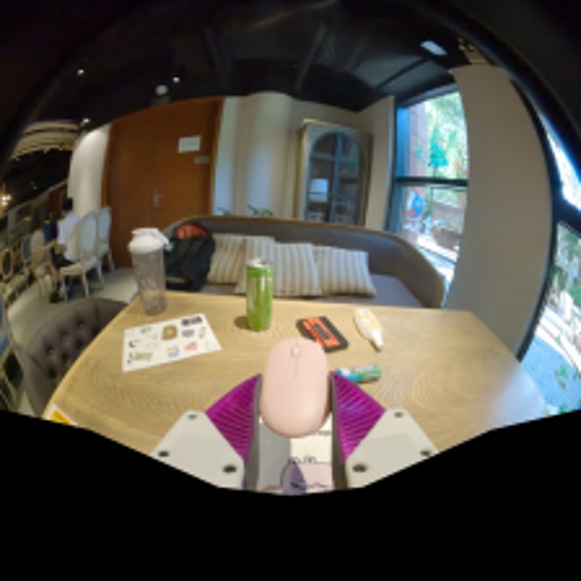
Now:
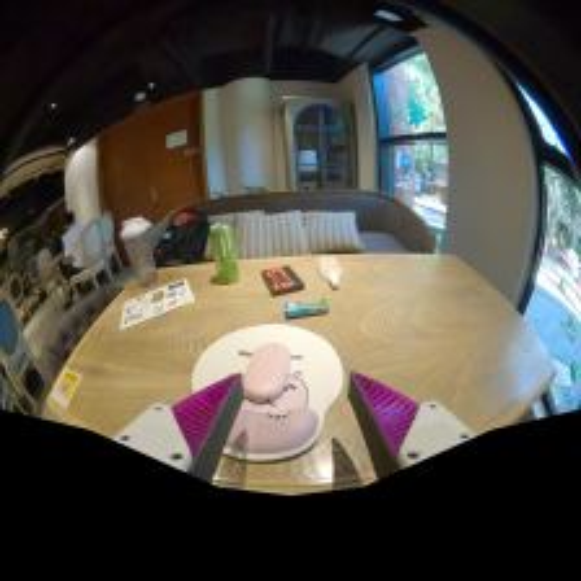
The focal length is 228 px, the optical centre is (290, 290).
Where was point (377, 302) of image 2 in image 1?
[420, 367]
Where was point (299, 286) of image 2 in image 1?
[343, 345]
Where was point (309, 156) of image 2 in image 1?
[321, 186]
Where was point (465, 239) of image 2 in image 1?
[473, 291]
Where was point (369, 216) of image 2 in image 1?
[381, 258]
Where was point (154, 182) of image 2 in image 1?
[159, 185]
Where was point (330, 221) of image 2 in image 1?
[343, 259]
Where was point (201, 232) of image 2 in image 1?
[205, 250]
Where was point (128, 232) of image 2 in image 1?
[140, 244]
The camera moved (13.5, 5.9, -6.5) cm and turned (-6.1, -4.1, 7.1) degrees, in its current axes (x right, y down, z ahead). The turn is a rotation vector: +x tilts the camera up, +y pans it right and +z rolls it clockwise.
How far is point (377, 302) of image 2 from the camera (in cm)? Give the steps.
Same point in image 1: (420, 367)
Lens distortion: too large to triangulate
Depth ≈ 46.5 cm
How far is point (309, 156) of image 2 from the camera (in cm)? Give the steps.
Same point in image 1: (321, 186)
Lens distortion: too large to triangulate
Depth ≈ 235.4 cm
